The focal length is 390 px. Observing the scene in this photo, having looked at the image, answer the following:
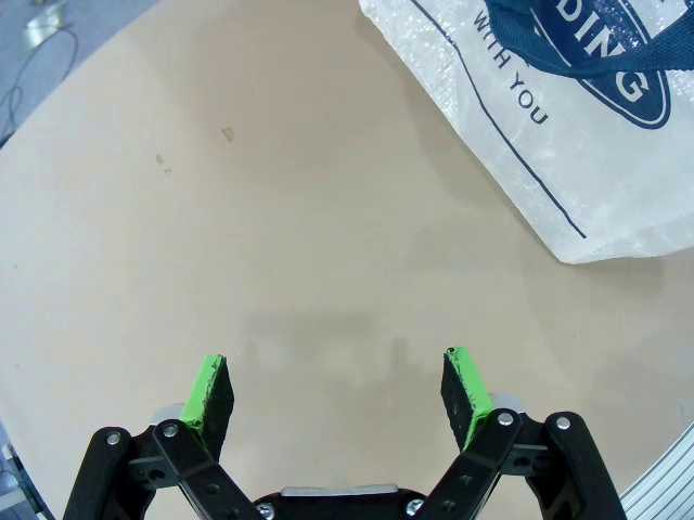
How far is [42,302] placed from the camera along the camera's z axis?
0.899 ft

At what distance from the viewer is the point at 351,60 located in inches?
10.66

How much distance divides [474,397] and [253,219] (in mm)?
203

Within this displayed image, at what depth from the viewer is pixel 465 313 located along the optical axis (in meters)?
0.249

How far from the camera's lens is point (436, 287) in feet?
0.828

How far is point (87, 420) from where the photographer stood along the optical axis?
0.857 feet

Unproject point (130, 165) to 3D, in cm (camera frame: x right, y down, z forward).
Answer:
(-18.6, -9.5, 27.9)

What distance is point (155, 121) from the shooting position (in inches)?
11.04

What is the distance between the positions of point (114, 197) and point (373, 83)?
227 millimetres

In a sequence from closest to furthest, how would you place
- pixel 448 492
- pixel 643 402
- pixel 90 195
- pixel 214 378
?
pixel 448 492 < pixel 214 378 < pixel 643 402 < pixel 90 195

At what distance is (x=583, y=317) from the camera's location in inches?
9.52

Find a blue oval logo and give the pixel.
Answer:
[633, 82]

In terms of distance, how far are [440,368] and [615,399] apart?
0.138 metres

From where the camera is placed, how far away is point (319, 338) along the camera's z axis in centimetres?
25.5

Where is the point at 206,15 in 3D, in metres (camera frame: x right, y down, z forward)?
(-0.137, -0.244, 0.287)

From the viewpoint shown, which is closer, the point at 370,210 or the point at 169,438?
the point at 169,438

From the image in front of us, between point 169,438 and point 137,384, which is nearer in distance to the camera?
point 169,438

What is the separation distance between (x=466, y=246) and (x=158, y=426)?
0.213 m
